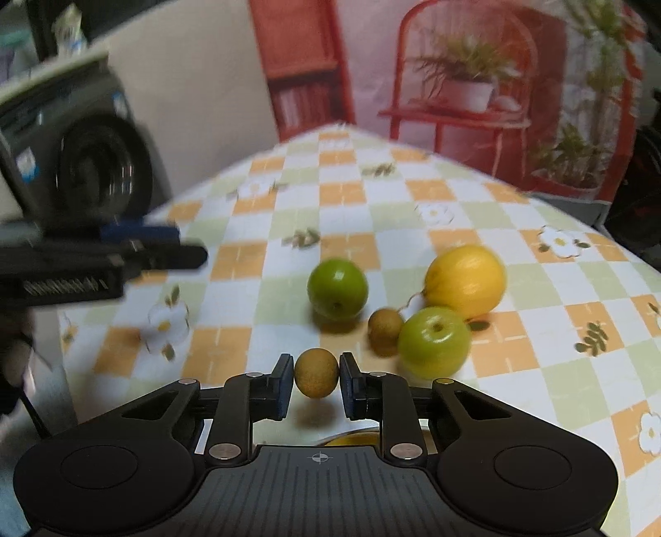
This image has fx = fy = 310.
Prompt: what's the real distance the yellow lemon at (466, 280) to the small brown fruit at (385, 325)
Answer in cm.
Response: 6.3

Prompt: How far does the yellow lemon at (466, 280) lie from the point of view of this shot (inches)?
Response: 7.5

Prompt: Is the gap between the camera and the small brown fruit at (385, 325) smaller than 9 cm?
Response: No.

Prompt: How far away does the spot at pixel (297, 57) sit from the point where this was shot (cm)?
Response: 59.2

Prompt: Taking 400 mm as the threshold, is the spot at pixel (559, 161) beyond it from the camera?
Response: Yes.

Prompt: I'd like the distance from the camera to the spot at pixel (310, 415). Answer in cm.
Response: 18.9

